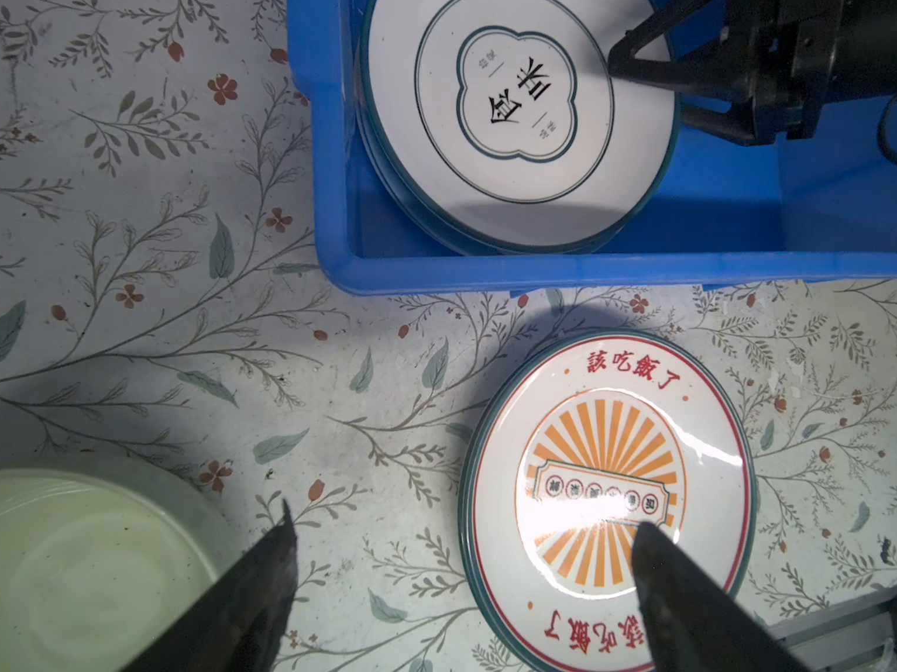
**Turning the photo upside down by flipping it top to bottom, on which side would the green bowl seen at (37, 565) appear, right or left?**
left

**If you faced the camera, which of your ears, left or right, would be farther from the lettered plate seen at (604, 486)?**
right

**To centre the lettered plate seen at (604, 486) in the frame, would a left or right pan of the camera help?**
right

